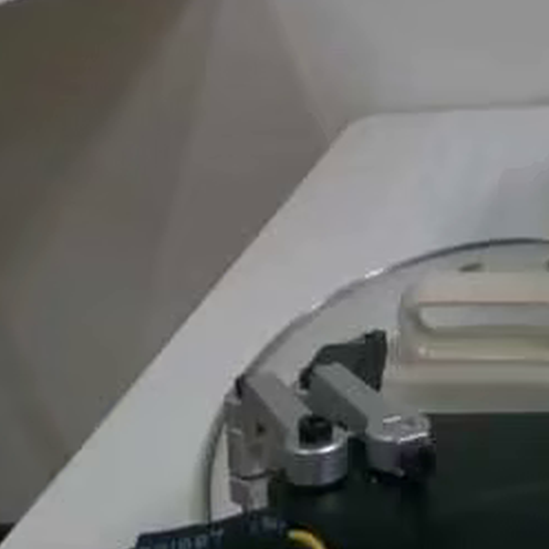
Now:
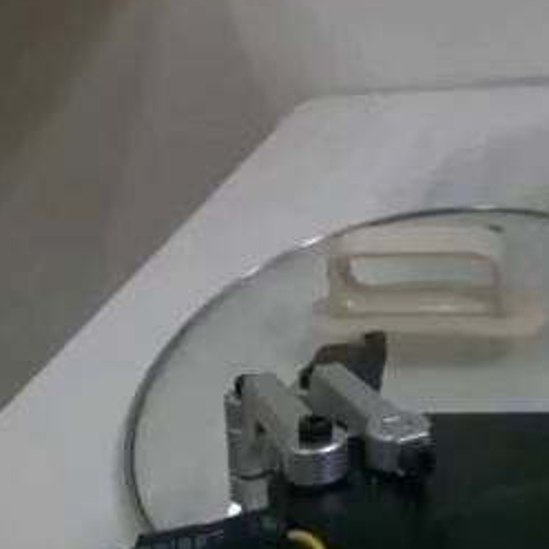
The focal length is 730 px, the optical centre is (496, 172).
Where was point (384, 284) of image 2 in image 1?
[456, 330]
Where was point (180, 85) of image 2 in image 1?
[233, 105]
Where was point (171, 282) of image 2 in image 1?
[236, 316]
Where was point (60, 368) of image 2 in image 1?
[134, 408]
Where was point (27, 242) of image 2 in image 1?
[86, 258]
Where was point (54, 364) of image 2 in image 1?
[127, 403]
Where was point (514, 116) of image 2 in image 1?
out of view
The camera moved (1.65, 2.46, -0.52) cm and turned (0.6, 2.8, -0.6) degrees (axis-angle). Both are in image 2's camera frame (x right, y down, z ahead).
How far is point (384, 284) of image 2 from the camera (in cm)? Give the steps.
Same point in image 1: (456, 330)
Lens distortion: small
Without the rotation = (456, 330) rotated by (-0.6, -2.8, 0.6) degrees = (418, 338)
Disparity in y = 338 - 284 = 54 px
Pixels from centre = 338 - 172 = 166 px
Depth = (focal length × move down - pixels from centre × move ahead) / disparity = (730 × 2.46 - 166 × (-0.52)) / 54 = (1795.8 - (-86.32)) / 54 = 1882.12 / 54 = 34.9 cm
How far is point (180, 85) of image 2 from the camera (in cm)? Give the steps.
Same point in image 1: (233, 105)
Lens distortion: small
Without the rotation = (233, 105) rotated by (-0.6, -2.8, 0.6) degrees = (193, 109)
Disparity in y = 109 - 85 = 24 px
Pixels from centre = 109 - 172 = -63 px
Depth = (focal length × move down - pixels from centre × move ahead) / disparity = (730 × 2.46 - (-63) × (-0.52)) / 24 = (1795.8 - 32.76) / 24 = 1763.04 / 24 = 73.5 cm
